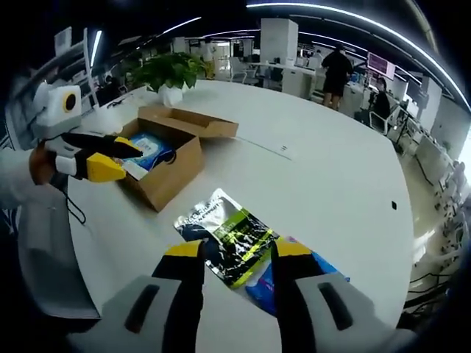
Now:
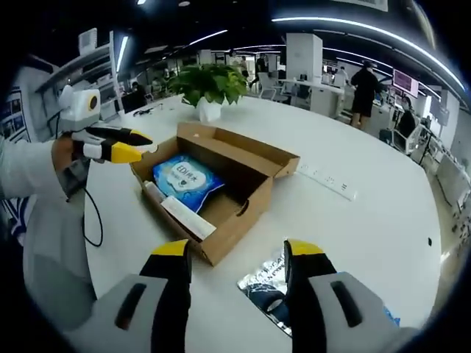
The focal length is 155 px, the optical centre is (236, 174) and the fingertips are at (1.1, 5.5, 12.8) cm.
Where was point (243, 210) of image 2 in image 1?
[173, 160]
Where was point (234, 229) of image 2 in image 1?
[166, 176]
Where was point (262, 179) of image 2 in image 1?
[190, 138]
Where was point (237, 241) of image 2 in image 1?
[177, 192]
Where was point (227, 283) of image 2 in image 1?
[166, 224]
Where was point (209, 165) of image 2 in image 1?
[163, 138]
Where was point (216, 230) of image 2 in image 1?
[149, 172]
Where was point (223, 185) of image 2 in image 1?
[170, 151]
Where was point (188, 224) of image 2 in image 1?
[136, 175]
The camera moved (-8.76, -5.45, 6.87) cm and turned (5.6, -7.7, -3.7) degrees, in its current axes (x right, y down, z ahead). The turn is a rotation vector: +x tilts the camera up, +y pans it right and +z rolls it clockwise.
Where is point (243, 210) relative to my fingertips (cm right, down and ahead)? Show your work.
Match in image 1: (173, 160)
Lens distortion: too large to triangulate
Depth by eye ~ 21.2 cm
Right of the camera ~ 0.9 cm
Down from the camera ~ 5.1 cm
From the fingertips = (right, down, depth) - fingertips = (0.9, 5.1, 21.2) - (1.1, 5.5, 12.8) = (-0.2, -0.4, 8.4) cm
Would closing now pinch that exact spot? no
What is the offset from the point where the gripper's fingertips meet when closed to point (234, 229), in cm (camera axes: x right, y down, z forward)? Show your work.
Match in image 1: (166, 176)
Lens distortion: too large to triangulate
Depth by eye ~ 21.1 cm
Right of the camera ~ -0.3 cm
Down from the camera ~ 7.8 cm
From the fingertips = (right, down, depth) - fingertips = (-0.3, 7.8, 21.1) - (1.1, 5.5, 12.8) = (-1.4, 2.3, 8.3) cm
Would closing now pinch that exact spot? no
